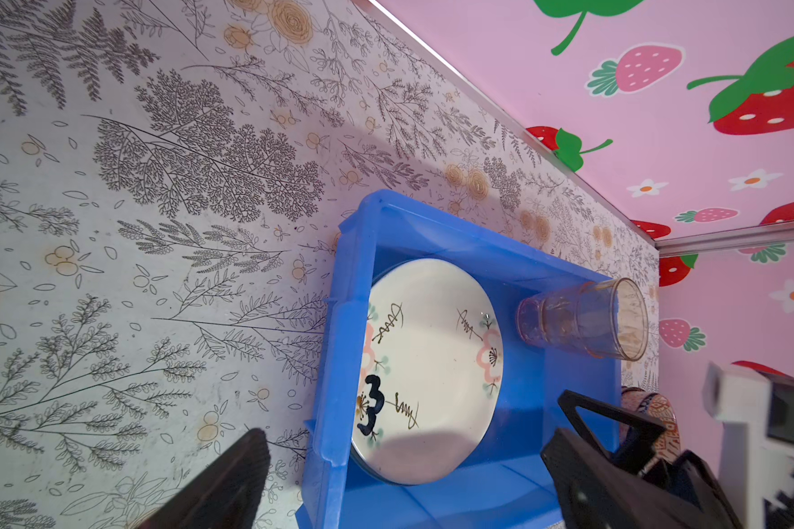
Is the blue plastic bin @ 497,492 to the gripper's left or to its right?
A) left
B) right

B

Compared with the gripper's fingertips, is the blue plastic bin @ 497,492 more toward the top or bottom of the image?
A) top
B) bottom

B

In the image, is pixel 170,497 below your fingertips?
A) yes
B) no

A

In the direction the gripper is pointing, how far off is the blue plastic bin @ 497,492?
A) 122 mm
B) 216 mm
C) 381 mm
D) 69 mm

A

